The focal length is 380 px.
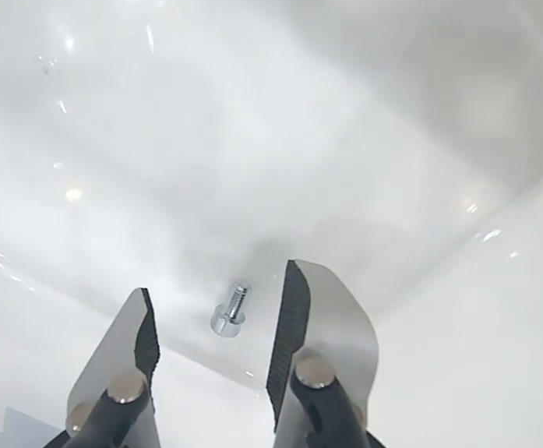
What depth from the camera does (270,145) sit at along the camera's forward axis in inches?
4.77

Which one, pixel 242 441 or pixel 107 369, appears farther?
pixel 242 441

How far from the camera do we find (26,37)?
4.30 inches

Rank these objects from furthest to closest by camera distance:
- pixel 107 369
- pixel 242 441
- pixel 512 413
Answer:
pixel 242 441
pixel 512 413
pixel 107 369

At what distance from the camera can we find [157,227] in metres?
0.141

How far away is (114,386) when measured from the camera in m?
0.079

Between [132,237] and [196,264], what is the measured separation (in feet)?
0.091

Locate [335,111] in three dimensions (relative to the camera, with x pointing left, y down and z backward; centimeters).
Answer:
(-1.8, -3.1, -11.4)

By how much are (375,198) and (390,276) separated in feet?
0.111

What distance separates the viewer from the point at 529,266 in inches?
5.30

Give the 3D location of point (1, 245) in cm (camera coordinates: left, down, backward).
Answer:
(11.9, 1.0, -15.3)

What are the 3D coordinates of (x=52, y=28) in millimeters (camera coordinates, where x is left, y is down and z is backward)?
(64, -57, -108)

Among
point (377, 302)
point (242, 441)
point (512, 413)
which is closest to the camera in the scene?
point (377, 302)

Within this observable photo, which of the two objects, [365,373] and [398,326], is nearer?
[365,373]

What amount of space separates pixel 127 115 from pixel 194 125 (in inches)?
0.87

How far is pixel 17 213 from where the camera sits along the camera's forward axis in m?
0.143

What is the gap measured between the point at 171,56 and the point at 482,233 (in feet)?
0.368

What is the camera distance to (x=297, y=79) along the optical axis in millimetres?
111

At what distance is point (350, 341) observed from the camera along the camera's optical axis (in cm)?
9.2

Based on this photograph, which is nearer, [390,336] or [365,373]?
[365,373]

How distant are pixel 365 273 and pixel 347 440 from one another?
7.8 centimetres

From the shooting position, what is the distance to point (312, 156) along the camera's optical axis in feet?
0.399

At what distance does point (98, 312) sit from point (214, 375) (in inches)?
2.61
